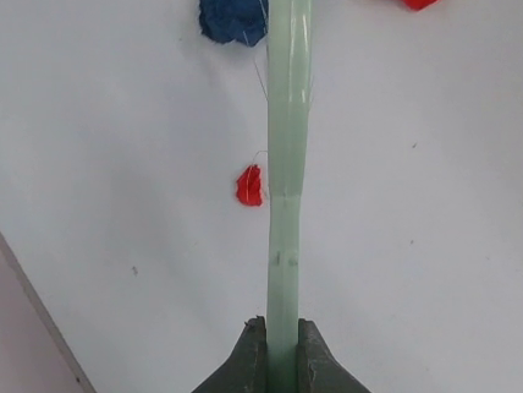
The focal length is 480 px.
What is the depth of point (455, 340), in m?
0.36
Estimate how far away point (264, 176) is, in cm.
38.9
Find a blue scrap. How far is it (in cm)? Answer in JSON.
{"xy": [232, 7], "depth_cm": 34.0}
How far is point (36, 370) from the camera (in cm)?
46.4
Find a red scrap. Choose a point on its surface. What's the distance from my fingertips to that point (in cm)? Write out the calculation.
Where the fingertips would meet: pixel (284, 319), depth ≈ 14.9 cm
Red scrap: pixel (249, 184), depth ≈ 39.0 cm
Ahead = object depth − fingertip depth = 39.0 − 14.9 = 24.1 cm
Right of the fingertips ≈ -3.1 cm
Down from the fingertips ≈ -8.2 cm
Total distance = √(ahead² + right² + down²) = √(24.1² + (-3.1)² + (-8.2)²) = 25.6 cm
